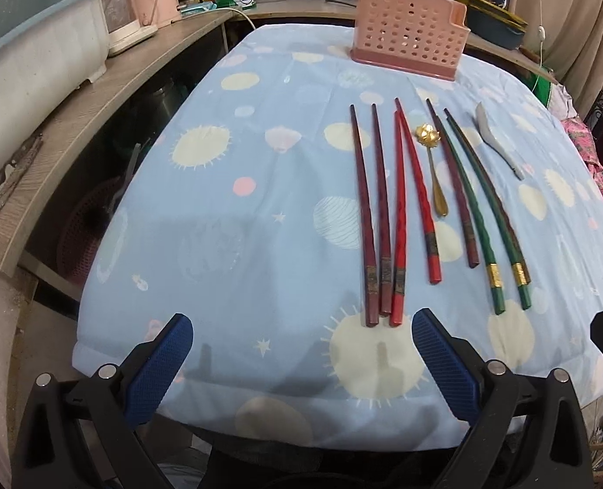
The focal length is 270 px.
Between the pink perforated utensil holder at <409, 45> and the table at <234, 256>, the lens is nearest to the table.
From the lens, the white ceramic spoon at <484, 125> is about 253mm away.
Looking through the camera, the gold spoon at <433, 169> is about 226mm away.
